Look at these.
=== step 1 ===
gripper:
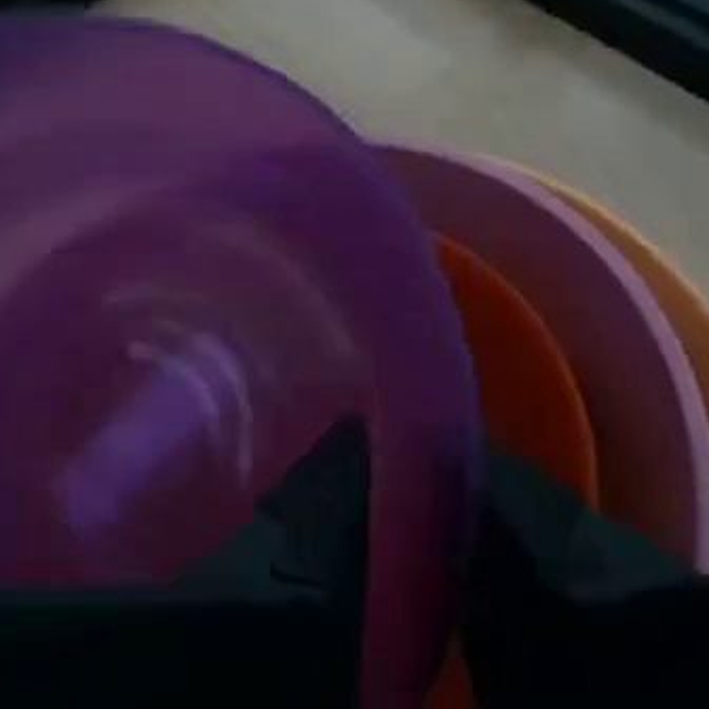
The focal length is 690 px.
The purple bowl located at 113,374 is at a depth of 14.0 centimetres.
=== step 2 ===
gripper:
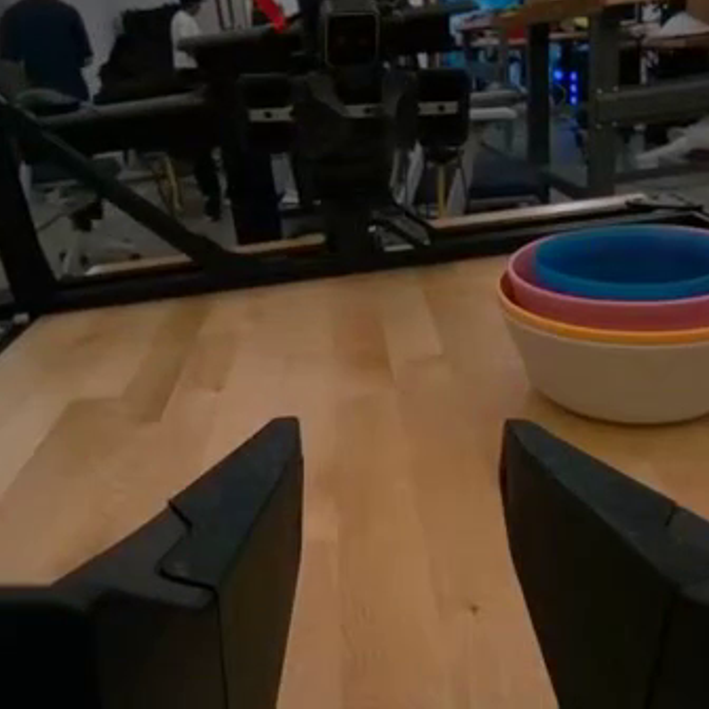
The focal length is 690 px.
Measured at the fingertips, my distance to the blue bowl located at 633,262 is 44.5 centimetres.
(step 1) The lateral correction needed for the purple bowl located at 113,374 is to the left.
